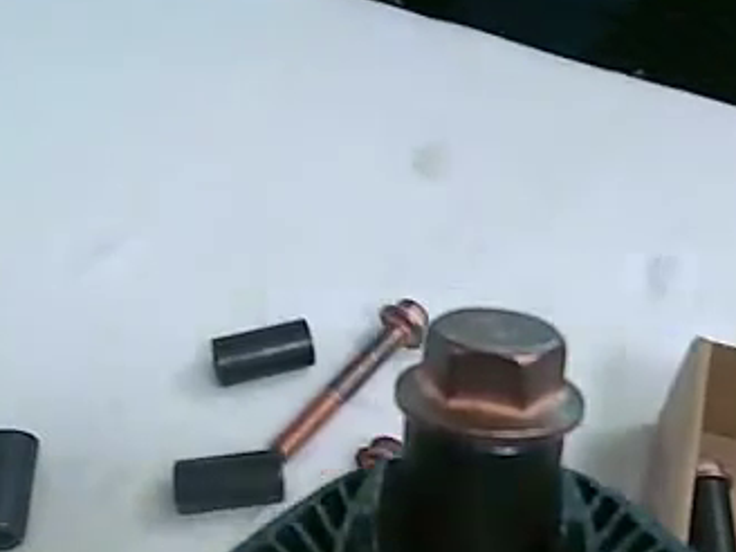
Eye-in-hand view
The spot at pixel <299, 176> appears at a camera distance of 0.440 meters.
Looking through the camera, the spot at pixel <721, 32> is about 0.674 meters away.
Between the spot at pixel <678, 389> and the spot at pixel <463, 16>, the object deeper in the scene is the spot at pixel <463, 16>.
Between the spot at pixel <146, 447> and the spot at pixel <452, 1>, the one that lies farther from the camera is the spot at pixel <452, 1>.
